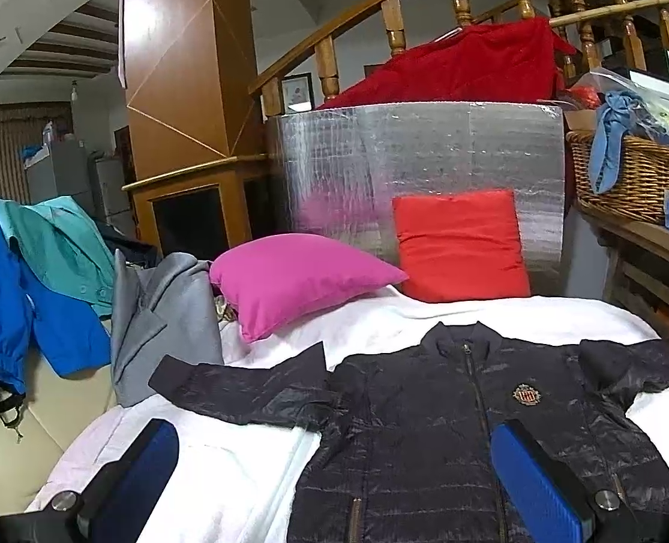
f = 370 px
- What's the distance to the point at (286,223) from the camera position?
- ~1296 mm
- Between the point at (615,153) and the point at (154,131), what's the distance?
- ~1326 mm
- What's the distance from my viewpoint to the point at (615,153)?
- ~673 mm
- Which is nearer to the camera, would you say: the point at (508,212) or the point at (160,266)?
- the point at (160,266)
